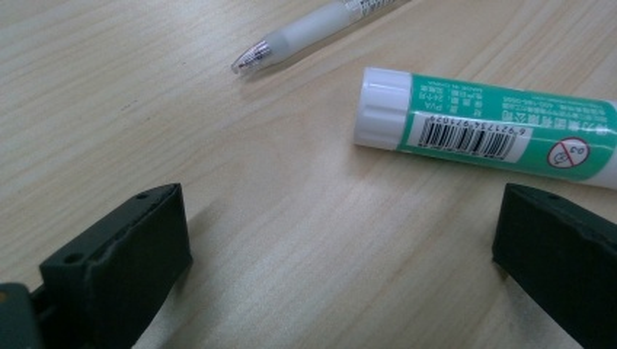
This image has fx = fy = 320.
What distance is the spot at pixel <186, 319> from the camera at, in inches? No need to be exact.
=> 3 in
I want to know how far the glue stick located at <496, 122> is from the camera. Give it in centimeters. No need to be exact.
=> 9 cm
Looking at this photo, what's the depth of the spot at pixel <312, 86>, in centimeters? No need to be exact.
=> 12 cm
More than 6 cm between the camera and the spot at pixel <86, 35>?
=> yes
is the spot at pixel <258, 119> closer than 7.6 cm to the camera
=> no
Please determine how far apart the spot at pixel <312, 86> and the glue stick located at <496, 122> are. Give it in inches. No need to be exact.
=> 3 in
